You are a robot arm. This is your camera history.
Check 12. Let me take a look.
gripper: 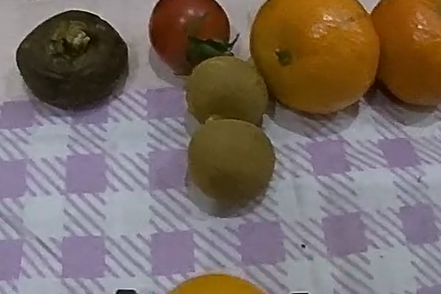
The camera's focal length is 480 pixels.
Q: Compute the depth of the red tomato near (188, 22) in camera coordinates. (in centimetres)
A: From where the picture was taken, the red tomato near (188, 22) is about 14.6cm away.
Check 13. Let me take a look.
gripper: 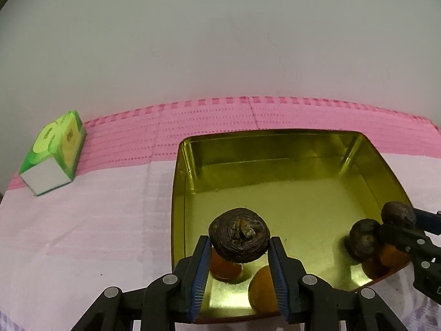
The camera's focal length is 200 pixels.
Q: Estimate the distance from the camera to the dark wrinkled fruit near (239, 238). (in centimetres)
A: The dark wrinkled fruit near (239, 238) appears at a camera distance of 11.0cm.
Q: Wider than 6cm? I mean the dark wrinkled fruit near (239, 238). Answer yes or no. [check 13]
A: no
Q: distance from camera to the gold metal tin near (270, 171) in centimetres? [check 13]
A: The gold metal tin near (270, 171) is at a depth of 23.9cm.
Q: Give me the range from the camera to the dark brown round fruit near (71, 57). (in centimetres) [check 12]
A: The dark brown round fruit near (71, 57) lies at roughly 14.3cm from the camera.
